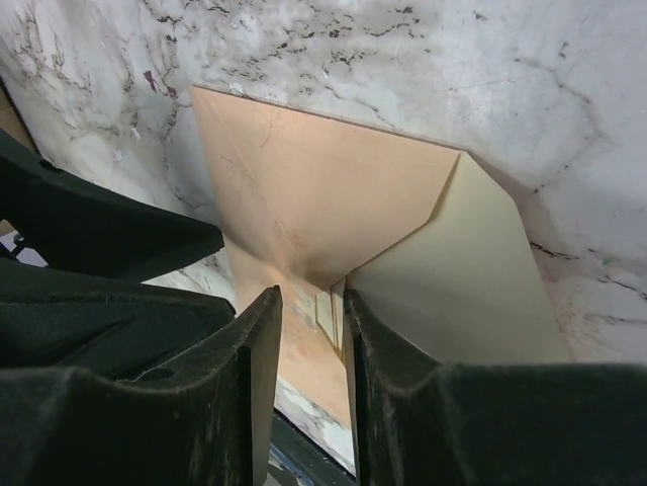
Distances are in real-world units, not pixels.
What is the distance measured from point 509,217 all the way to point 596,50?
38 mm

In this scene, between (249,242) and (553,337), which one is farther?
(249,242)

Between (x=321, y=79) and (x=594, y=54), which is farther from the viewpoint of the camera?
(x=321, y=79)

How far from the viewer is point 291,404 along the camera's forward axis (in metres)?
0.25

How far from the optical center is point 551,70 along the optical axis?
0.243 ft

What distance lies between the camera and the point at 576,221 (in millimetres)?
84

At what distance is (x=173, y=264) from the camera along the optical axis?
0.632ft

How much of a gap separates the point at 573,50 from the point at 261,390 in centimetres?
10.0

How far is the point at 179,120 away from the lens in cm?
17.4

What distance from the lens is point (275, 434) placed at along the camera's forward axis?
0.31m

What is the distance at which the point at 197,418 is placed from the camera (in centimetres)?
5.5

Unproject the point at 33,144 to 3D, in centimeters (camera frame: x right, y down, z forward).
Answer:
(-27.8, -9.6, 37.2)

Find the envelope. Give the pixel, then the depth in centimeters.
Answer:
(303,171), 13.5 centimeters

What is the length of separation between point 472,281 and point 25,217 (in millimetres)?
178

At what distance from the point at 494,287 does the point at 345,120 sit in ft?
0.20

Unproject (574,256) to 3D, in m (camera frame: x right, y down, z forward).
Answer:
(0.056, 0.002, 0.088)

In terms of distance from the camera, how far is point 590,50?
0.07 metres

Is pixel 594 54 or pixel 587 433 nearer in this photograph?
pixel 587 433
